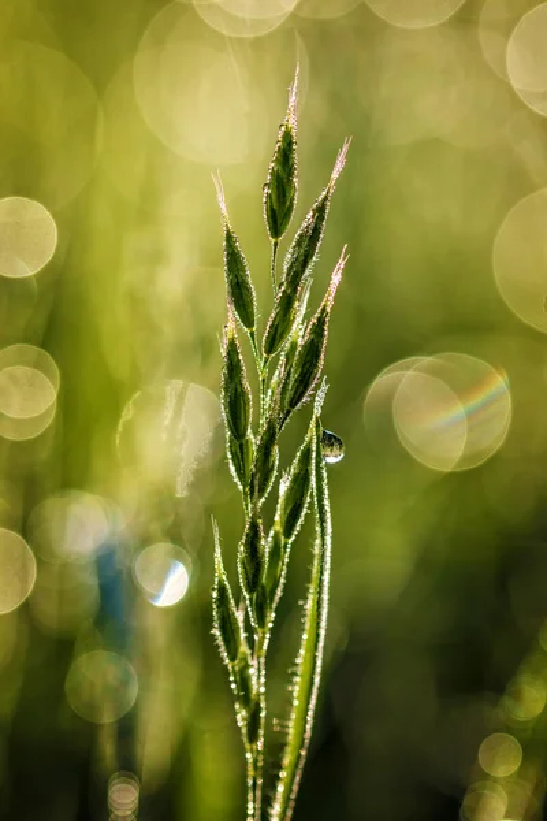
The depth of the pointed bud at (282,173) is four inches.
